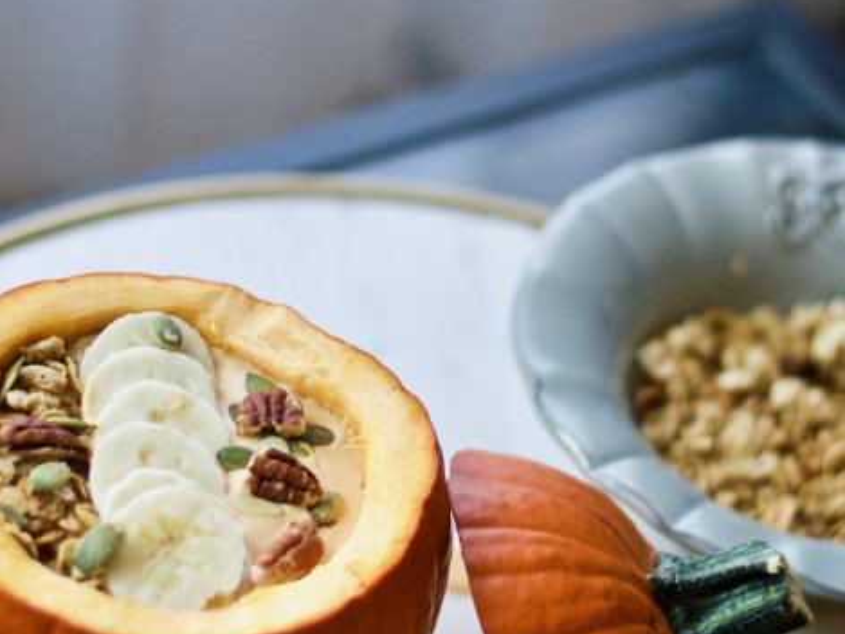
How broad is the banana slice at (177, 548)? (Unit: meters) 0.032 m
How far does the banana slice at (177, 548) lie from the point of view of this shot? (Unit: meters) 0.527 m
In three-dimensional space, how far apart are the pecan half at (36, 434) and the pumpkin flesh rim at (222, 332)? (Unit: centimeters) 7.1 cm
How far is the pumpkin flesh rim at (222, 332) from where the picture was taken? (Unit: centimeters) 58.8 cm
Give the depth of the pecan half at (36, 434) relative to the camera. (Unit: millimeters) 540 mm
